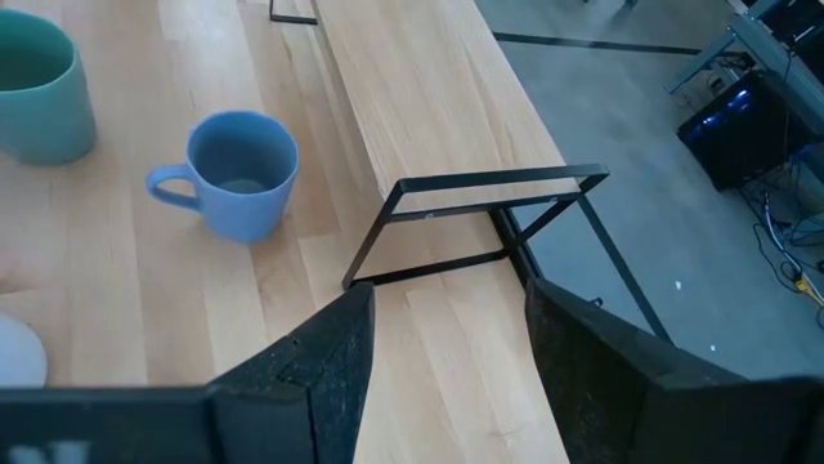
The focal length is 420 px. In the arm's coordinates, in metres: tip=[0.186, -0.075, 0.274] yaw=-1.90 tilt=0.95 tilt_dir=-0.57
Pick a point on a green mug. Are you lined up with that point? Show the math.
Green mug: at (46, 116)
Spot straight below the gripper: (311, 431)
Offset right in the image ≈ -0.241 m
Offset up in the image ≈ 0.208 m
Image right, in the arm's axes = (cos(yaw), sin(yaw)) = (cos(-1.90), sin(-1.90)) = (-0.323, -0.946)
Image up, in the arm's axes = (-sin(yaw), cos(yaw)) = (0.946, -0.323)
Move = offset right × image right + offset up × image up = -0.241 × (-0.323, -0.946) + 0.208 × (0.946, -0.323) = (0.275, 0.161) m
New position = tip + move = (0.186, -0.075) + (0.275, 0.161) = (0.461, 0.086) m
Distance to move = √(0.275² + 0.161²) = 0.319 m
Lined up (within 0.02 m)? 0.319 ≥ 0.02, so no
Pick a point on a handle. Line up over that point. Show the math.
Handle: at (175, 172)
Spot straight below the gripper: (311, 431)
Offset right in the image ≈ -0.136 m
Offset up in the image ≈ 0.169 m
Image right, in the arm's axes = (cos(yaw), sin(yaw)) = (cos(-1.90), sin(-1.90)) = (-0.323, -0.946)
Image up, in the arm's axes = (-sin(yaw), cos(yaw)) = (0.946, -0.323)
Move = offset right × image right + offset up × image up = -0.136 × (-0.323, -0.946) + 0.169 × (0.946, -0.323) = (0.204, 0.074) m
New position = tip + move = (0.186, -0.075) + (0.204, 0.074) = (0.390, -0.001) m
Distance to move = √(0.204² + 0.074²) = 0.217 m
Already lined up (within 0.02 m)? 0.217 ≥ 0.02, so no
